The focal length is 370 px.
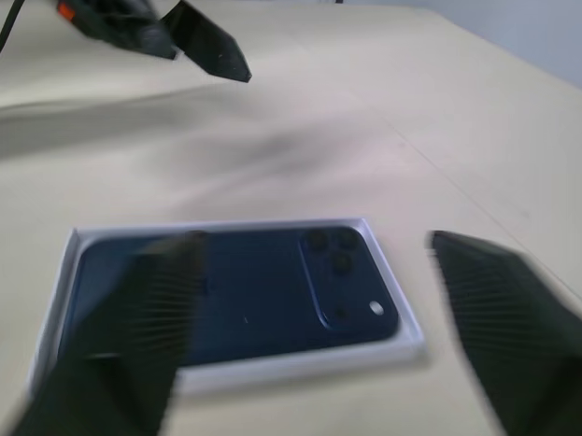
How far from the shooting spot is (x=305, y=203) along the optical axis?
0.871ft

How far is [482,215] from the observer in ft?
0.914

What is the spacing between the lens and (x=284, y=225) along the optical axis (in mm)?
243

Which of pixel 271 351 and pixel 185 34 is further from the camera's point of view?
pixel 185 34

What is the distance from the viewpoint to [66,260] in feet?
0.661

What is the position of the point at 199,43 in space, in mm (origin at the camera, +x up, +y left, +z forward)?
(116, 61, 242)

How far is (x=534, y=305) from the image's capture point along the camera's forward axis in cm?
6.5

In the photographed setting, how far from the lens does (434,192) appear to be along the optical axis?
0.292 meters

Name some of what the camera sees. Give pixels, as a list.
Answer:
- phone (234, 285)

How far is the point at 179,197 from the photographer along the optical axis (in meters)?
0.257

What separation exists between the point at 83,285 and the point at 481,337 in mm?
185

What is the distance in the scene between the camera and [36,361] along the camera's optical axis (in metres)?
0.162

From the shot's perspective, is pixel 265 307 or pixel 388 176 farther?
pixel 388 176

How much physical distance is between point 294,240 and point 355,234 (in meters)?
0.040

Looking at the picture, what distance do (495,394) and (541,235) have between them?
0.241 metres

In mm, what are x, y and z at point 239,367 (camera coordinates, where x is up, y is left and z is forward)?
(-70, 24, 171)

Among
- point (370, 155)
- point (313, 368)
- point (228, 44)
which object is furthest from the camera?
point (370, 155)

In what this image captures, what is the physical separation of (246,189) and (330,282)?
0.330 ft
